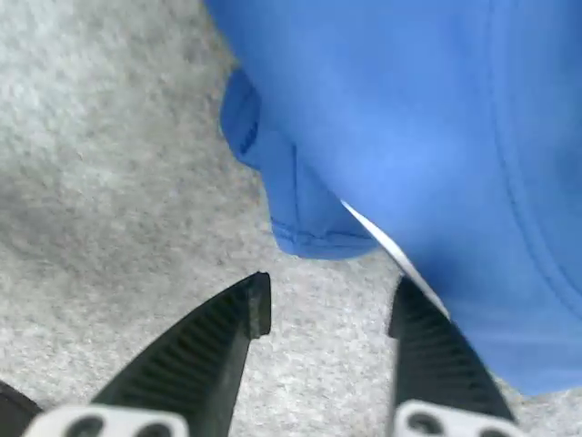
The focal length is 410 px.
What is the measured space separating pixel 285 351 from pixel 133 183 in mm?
105

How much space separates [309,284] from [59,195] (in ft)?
0.34

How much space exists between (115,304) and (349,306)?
0.345 feet

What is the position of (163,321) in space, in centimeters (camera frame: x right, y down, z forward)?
(-6.4, 4.8, 19.1)

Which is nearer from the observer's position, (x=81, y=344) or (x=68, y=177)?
(x=68, y=177)

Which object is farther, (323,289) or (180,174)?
(323,289)

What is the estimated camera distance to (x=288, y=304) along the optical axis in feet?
0.59

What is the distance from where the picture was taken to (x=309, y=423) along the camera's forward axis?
0.23m

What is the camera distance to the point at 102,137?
14.4 cm

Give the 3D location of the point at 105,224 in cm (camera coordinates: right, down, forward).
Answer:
(-7.7, 0.2, 16.3)

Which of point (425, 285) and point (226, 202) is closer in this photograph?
point (425, 285)

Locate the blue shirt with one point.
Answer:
(409,137)

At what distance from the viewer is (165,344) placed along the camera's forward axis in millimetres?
95

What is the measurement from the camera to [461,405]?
7.8 centimetres

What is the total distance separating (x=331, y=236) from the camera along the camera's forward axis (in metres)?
0.16

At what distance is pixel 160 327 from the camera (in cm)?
19.3

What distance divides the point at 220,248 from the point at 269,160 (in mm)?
49

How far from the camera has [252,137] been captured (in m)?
0.13
